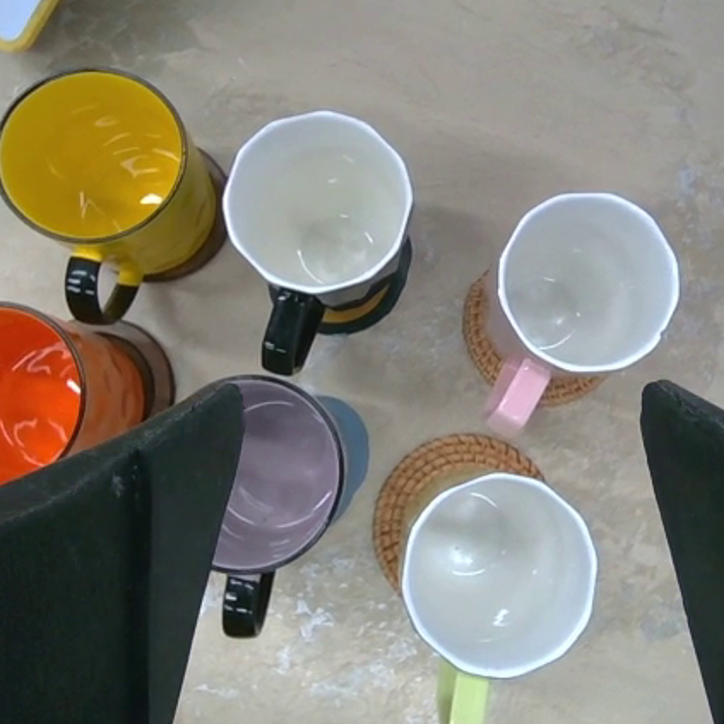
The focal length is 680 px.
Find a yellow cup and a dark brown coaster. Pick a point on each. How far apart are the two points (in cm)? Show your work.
Yellow cup: at (98, 166), depth: about 38.8 cm
Dark brown coaster: at (444, 462), depth: about 39.6 cm
Offset across the image: about 26.6 cm
Depth offset = 39.6 - 38.8 = 0.8 cm
Straight-line distance = sqrt(offset across the image^2 + depth offset^2) = sqrt(26.6^2 + 0.8^2) = 26.6 cm
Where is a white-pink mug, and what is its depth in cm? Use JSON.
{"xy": [584, 278], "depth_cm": 37.7}
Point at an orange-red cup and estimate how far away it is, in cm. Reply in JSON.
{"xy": [2, 389], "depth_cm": 34.4}
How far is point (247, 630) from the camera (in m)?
0.310
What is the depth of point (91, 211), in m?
0.391
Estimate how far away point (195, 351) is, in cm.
39.8
